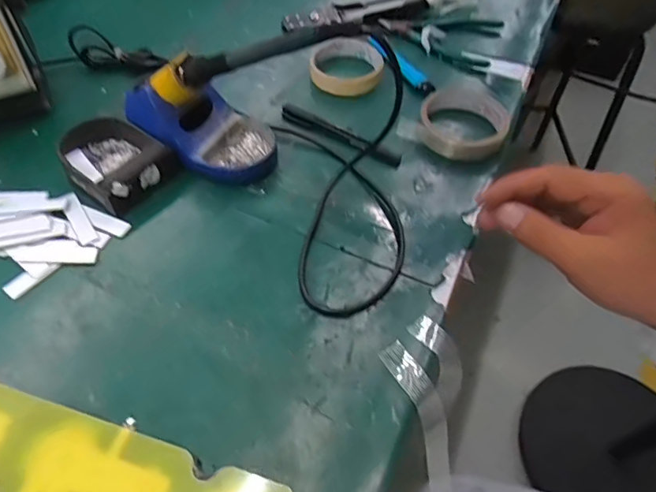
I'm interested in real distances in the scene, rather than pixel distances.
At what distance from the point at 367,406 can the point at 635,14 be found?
89.9 cm

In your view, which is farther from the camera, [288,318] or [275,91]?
[275,91]

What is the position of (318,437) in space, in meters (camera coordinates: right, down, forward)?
(-0.006, 0.126, 0.322)

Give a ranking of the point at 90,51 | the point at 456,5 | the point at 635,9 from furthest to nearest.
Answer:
the point at 635,9
the point at 456,5
the point at 90,51

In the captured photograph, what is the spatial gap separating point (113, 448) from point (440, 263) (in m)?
0.29

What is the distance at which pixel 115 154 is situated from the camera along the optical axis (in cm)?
46.1

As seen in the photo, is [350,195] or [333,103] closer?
[350,195]

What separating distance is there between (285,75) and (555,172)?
1.127 feet

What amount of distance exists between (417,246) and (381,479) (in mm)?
186

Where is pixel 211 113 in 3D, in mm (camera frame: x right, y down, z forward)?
(-112, -127, 462)

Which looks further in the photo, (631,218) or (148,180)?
(148,180)

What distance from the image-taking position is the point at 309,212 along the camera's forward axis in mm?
433

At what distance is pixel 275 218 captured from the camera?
432 millimetres

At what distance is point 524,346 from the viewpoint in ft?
3.90

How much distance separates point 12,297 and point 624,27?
40.61 inches

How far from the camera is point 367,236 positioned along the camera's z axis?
1.390 ft

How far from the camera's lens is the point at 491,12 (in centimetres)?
68.4

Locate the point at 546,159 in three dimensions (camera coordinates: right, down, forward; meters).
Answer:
(0.605, -0.241, 1.395)

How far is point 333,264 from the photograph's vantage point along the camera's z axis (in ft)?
1.33

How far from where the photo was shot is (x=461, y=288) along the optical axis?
1.18 metres

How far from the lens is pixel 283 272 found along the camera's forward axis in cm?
39.6

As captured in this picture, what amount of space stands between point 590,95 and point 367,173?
899mm

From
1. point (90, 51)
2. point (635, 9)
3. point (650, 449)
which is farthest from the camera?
point (650, 449)
